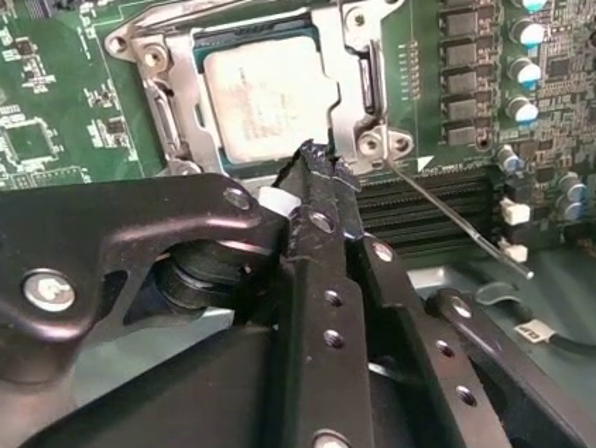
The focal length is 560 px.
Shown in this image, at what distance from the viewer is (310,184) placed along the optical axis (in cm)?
13.9

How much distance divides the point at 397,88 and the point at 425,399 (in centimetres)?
14.4

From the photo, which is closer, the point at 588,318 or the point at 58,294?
the point at 58,294

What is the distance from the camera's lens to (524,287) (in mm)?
236

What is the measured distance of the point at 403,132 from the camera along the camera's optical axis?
213 millimetres

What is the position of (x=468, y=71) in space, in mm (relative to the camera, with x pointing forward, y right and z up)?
(196, 59, 53)

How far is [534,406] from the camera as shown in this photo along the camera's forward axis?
0.099 m

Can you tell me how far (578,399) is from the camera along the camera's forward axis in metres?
0.193

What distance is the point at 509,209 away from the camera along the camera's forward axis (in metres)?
0.217

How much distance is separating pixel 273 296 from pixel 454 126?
5.27 inches

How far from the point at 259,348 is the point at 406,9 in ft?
0.477

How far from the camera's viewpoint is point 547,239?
24.7cm

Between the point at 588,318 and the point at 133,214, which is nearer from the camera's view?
the point at 133,214

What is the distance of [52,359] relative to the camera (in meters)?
0.066

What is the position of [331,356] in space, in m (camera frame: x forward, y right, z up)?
(0.079, 0.005, -0.018)

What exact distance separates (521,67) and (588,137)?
0.048 meters

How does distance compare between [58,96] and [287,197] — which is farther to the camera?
[58,96]

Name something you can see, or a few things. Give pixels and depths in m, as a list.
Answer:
- cpu cover (171, 105): 0.197 m
